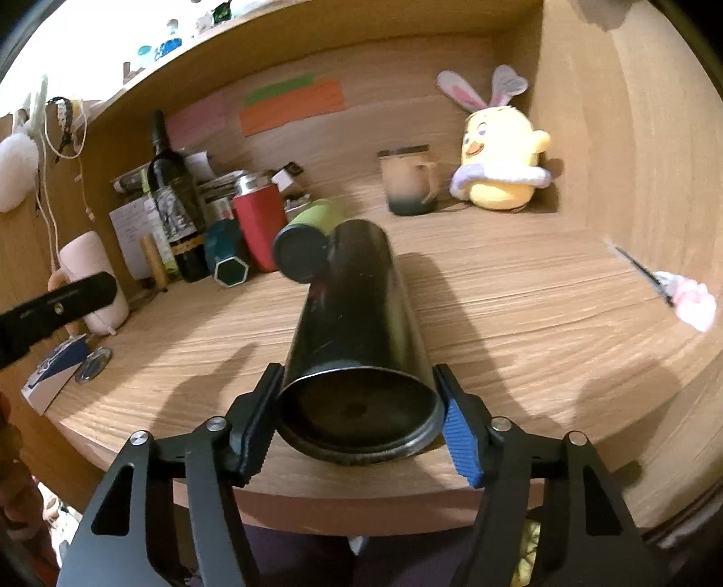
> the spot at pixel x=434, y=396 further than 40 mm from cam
yes
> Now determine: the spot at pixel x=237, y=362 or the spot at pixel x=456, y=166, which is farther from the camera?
the spot at pixel x=456, y=166
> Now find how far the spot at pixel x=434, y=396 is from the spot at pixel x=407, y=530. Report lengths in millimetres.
about 68 mm
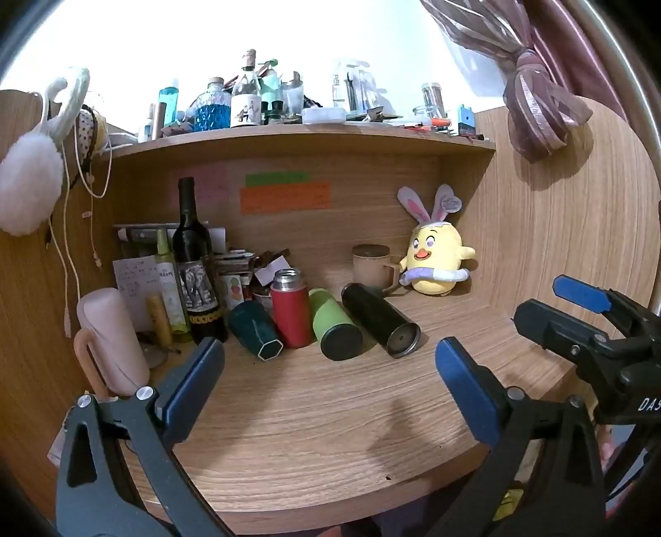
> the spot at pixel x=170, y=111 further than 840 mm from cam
no
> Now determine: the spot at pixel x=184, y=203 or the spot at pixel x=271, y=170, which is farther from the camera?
the spot at pixel x=271, y=170
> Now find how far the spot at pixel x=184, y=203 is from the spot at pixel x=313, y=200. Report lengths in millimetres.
about 307 mm
